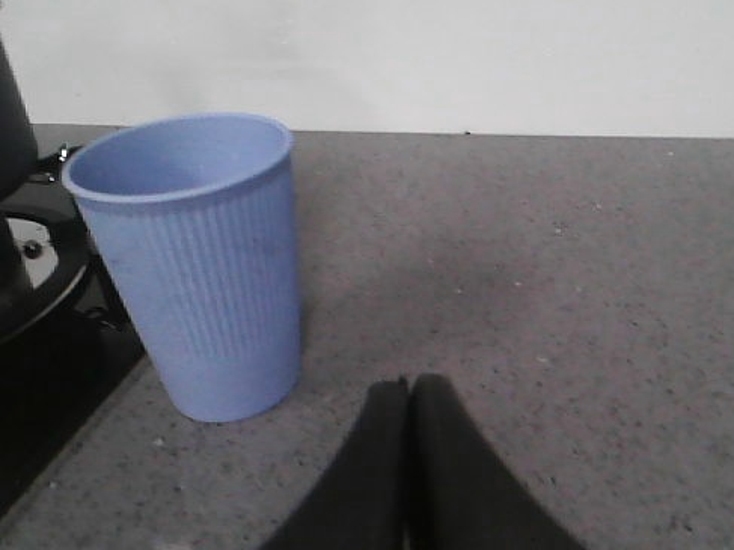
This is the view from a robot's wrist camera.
How far off is point x=300, y=544 from whoever took this picture, in centimetres? No need to be exact. Answer in a sentence.
From where the picture was taken, point x=300, y=544 is about 7 cm away.
Not the pixel distance, the real one: how far is point x=722, y=226 from point x=682, y=92, in centimetres? No need to be exact. Answer in a sentence.
Point x=722, y=226 and point x=682, y=92 sit about 14 cm from each other.
Which lies at the greater depth: point x=178, y=547 or point x=682, y=92? Answer in a sentence.
Looking at point x=178, y=547 and point x=682, y=92, the one further back is point x=682, y=92.
Camera-to-point x=722, y=226 range, in centimetres? No need to be exact. Answer in a sentence.
Point x=722, y=226 sits 40 cm from the camera.
Give me the range from the camera to point x=489, y=118. In centimetres, please. No need to be exact. Answer in a sentence.
In camera coordinates, point x=489, y=118 has a depth of 55 cm.
What's the camera depth reading for point x=475, y=168, in centimetres? No need to be exact. Answer in a sentence.
Point x=475, y=168 has a depth from the camera of 50 cm.
Would point x=559, y=502 be more than 55 cm from the camera in this shot? Reply YES or NO.
NO
